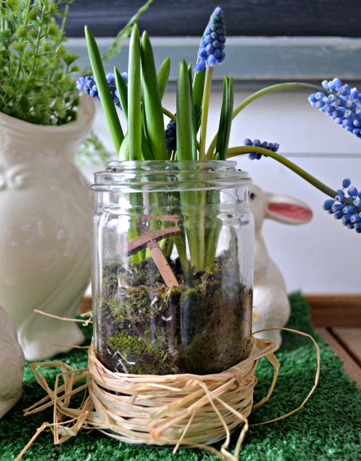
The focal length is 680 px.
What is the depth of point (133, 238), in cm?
37.5
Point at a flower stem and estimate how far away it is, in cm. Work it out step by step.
Pixel: (259, 95)
Edge pixels: (207, 152), (316, 85)
Span in the image = √((316 - 207)² + (152 - 85)²) = 128 px
Real span ≈ 7.3 cm
Depth = focal length · real span / span in the image = 680 · 7.3 / 128 = 38.8 cm
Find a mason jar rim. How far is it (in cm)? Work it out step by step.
Pixel: (169, 175)
Edge pixels: (95, 177), (246, 174)
Span in the image = √((246 - 95)² + (177 - 174)²) = 151 px
Real span ≈ 8.2 cm
Depth = focal length · real span / span in the image = 680 · 8.2 / 151 = 36.9 cm
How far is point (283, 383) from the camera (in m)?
0.450
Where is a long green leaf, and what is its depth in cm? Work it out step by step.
Pixel: (134, 97)
Edge pixels: (134, 25), (135, 159)
Span in the image = √((135 - 134)² + (159 - 25)²) = 134 px
Real span ≈ 7.2 cm
Depth = focal length · real span / span in the image = 680 · 7.2 / 134 = 36.5 cm
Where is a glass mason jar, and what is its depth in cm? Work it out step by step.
Pixel: (171, 267)
Edge pixels: (171, 372), (173, 162)
Span in the image = √((173 - 171)² + (372 - 162)²) = 210 px
Real span ≈ 11.6 cm
Depth = focal length · real span / span in the image = 680 · 11.6 / 210 = 37.6 cm
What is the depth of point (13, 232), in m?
0.461
